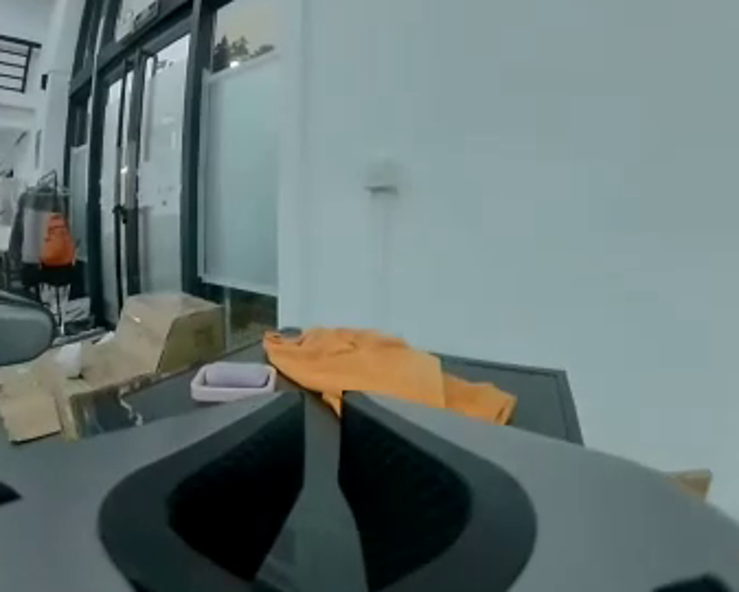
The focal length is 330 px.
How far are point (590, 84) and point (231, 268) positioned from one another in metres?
1.764

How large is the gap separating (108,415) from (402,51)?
3.558 feet

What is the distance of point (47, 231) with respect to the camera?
6.737 ft

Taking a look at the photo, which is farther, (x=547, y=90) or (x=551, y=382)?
(x=547, y=90)

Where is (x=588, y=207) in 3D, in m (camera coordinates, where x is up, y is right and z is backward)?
(0.191, 0.531, -0.719)

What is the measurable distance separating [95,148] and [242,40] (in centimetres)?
202.4

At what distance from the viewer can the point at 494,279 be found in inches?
33.53

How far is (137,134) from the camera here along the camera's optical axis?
6.371 feet

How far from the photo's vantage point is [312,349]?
57.7cm

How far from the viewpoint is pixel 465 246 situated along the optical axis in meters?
0.866

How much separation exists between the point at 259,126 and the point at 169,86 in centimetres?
101.3

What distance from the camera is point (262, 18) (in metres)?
1.343

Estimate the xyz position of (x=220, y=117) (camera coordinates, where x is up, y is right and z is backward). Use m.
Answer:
(1.011, -0.844, -1.588)

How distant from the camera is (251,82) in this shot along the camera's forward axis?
4.748 ft

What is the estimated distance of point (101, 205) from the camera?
2376mm

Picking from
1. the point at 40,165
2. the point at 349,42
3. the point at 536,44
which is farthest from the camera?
the point at 40,165

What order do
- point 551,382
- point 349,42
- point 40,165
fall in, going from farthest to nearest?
point 40,165 → point 349,42 → point 551,382

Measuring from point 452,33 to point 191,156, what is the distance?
5.266 feet

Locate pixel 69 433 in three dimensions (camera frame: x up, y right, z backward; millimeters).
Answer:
(-654, -1232, -1062)

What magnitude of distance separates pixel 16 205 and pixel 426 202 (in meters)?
4.194

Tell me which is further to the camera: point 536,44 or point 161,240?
point 161,240

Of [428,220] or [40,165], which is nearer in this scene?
[428,220]

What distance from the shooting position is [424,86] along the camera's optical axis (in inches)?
31.85
